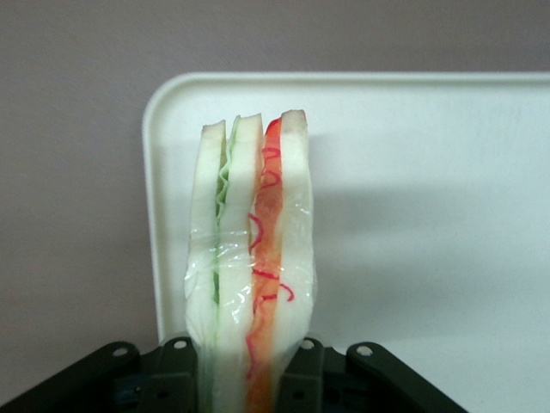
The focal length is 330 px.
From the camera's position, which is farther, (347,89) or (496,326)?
(496,326)

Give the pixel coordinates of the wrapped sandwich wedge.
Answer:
(251, 257)

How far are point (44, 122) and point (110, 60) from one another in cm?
5.7

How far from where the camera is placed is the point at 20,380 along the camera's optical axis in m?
0.234

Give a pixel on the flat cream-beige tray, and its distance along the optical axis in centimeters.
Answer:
(447, 215), 22.2 centimeters

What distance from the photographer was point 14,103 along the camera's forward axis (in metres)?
0.204

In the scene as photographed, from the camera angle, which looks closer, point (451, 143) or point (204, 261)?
point (204, 261)

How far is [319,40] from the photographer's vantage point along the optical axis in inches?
7.99

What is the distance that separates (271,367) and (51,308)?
197 mm

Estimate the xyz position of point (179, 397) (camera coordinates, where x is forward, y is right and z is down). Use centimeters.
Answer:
(8.4, -2.5, 4.8)

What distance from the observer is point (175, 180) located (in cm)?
21.1

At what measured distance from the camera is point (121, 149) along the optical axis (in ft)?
0.691

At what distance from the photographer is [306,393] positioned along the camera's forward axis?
0.286 feet

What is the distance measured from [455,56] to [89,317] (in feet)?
0.967

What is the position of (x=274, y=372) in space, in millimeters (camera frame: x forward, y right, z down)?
(95, -1, 46)

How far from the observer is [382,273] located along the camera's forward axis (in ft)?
0.742

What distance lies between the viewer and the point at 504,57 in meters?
0.207

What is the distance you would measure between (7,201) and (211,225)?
0.587ft
